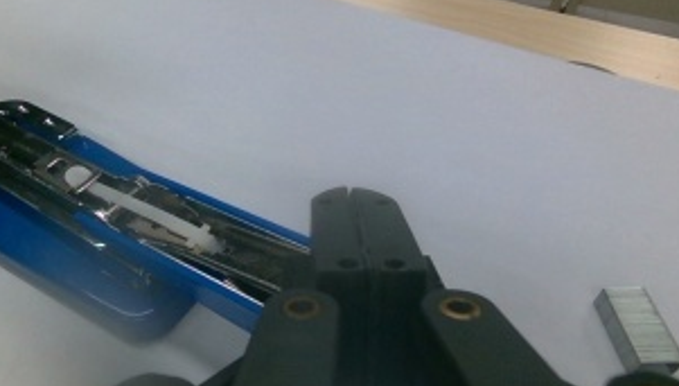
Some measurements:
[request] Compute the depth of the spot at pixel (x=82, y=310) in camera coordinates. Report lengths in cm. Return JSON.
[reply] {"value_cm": 14.9}
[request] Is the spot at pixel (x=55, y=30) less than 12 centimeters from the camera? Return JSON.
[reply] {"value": false}
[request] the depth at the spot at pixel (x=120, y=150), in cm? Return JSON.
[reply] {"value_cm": 20.4}
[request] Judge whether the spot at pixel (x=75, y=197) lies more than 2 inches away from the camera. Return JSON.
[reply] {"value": true}
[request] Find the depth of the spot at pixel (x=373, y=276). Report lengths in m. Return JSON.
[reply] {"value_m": 0.080}
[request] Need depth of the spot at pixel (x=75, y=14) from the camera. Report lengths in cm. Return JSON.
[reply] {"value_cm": 28.9}
